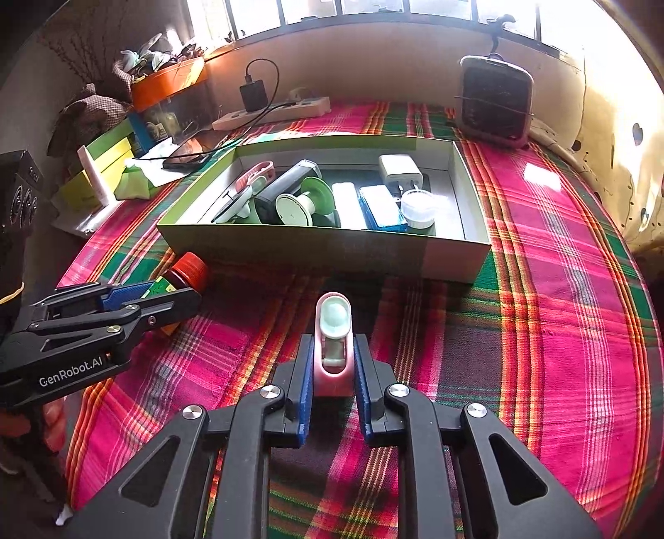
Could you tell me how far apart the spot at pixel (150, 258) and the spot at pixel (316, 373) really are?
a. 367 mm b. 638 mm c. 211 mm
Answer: c. 211 mm
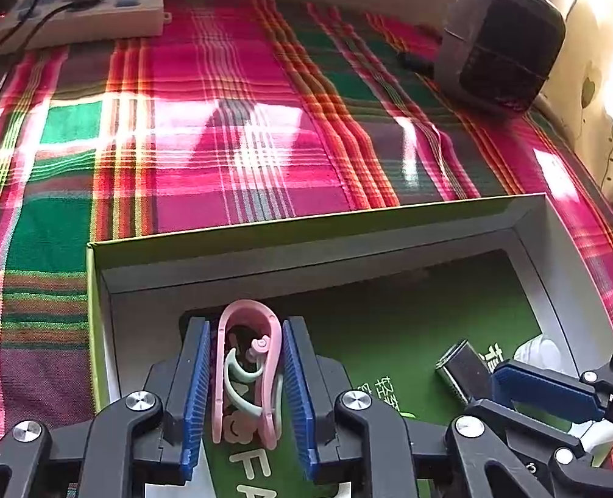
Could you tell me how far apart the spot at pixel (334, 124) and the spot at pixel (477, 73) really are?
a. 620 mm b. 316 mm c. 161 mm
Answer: c. 161 mm
